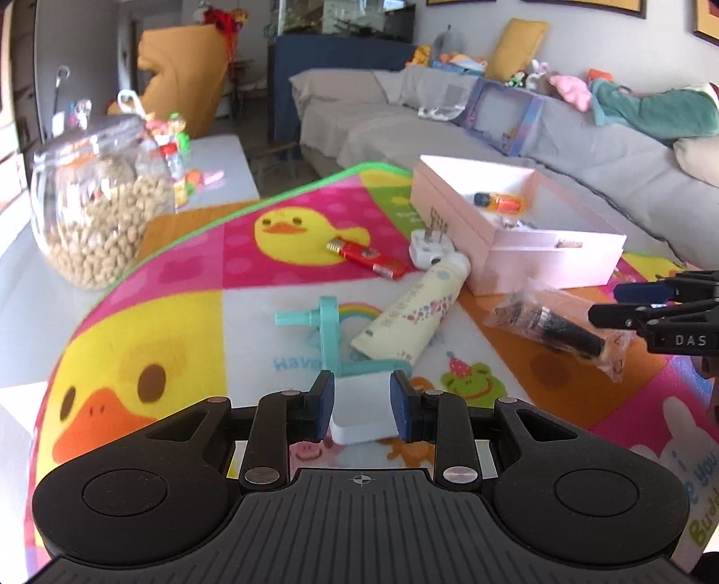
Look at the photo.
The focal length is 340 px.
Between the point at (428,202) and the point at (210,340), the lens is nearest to the point at (210,340).
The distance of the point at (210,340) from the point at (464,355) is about 183 mm.
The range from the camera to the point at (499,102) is 1152 mm.
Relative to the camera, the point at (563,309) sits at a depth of 236 mm.
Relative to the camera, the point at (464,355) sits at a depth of 235 mm.
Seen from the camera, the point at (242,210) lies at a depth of 377 mm.
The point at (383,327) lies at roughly 239 mm from the camera.
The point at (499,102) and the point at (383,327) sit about 1364 mm from each other.
